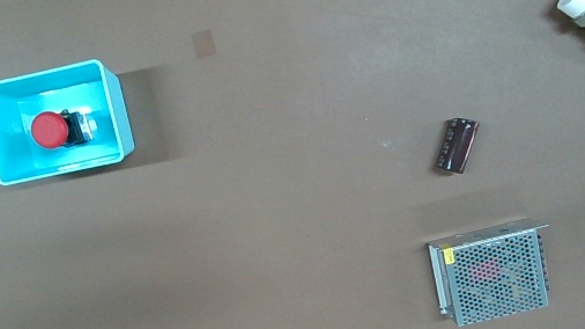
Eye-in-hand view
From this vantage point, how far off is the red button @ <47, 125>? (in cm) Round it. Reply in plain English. The camera sees the red button @ <47, 125> at a depth of 47 centimetres.
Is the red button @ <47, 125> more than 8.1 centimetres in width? no
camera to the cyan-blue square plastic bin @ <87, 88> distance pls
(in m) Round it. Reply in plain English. The z-distance from the camera to the cyan-blue square plastic bin @ <87, 88> is 0.53 metres.
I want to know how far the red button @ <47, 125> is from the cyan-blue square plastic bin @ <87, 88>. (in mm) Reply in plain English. In the real scene, the red button @ <47, 125> and the cyan-blue square plastic bin @ <87, 88> are separated by 88 millimetres, point to point.
